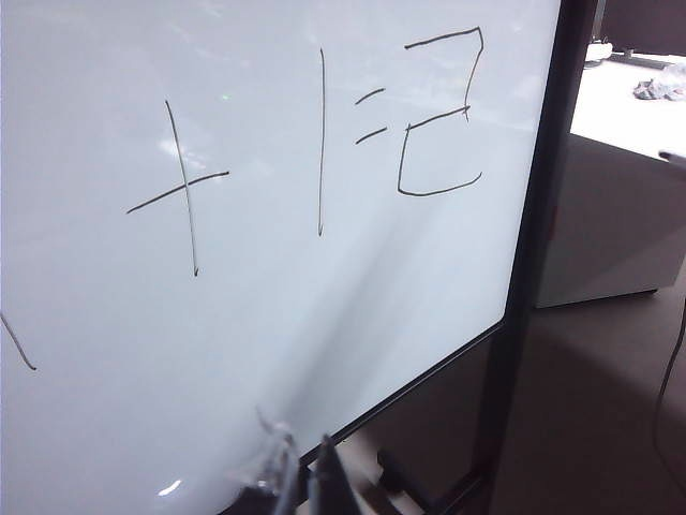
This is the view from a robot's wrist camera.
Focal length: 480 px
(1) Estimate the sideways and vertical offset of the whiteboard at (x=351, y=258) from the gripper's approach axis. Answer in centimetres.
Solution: Move 1 cm to the right and 11 cm down.
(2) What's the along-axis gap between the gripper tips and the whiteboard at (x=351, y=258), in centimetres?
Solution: The whiteboard at (x=351, y=258) is 28 cm ahead.
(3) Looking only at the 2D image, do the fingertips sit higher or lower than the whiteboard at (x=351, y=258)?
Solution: In the 2D image, the fingertips appear lower than the whiteboard at (x=351, y=258).
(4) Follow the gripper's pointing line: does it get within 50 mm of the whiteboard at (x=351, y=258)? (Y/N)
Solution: N.
